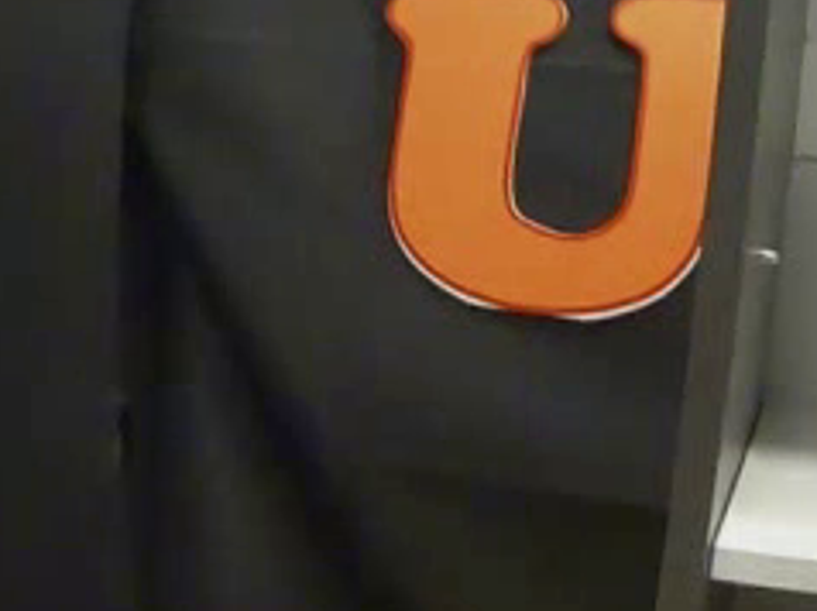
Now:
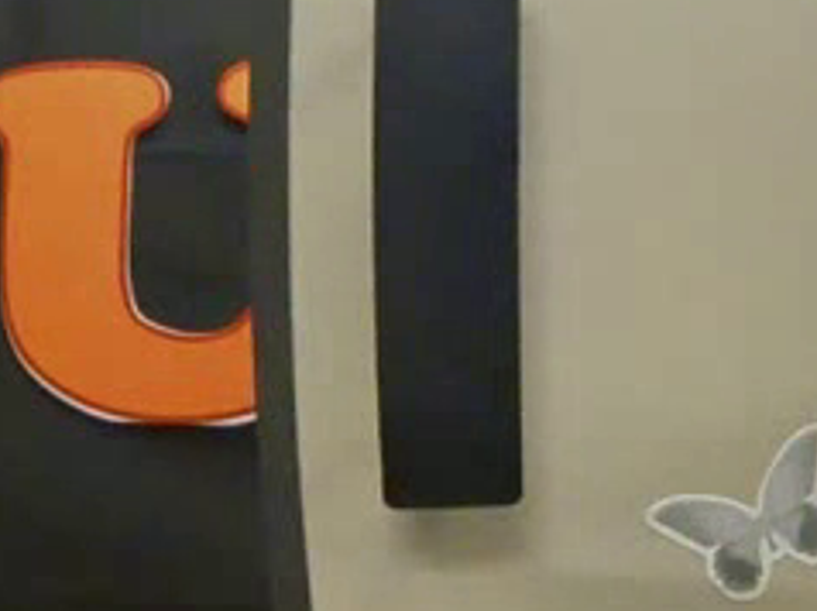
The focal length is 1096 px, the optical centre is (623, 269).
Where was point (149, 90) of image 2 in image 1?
[548, 11]
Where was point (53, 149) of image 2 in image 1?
[452, 56]
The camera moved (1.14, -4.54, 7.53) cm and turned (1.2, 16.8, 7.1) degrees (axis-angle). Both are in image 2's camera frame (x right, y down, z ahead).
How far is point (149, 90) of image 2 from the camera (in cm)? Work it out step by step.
In image 1: (548, 11)
Lens distortion: too large to triangulate
Estimated depth ~ 72.9 cm
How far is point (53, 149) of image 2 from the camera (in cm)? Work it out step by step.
In image 1: (452, 56)
Lens distortion: too large to triangulate
Estimated depth ~ 71.8 cm
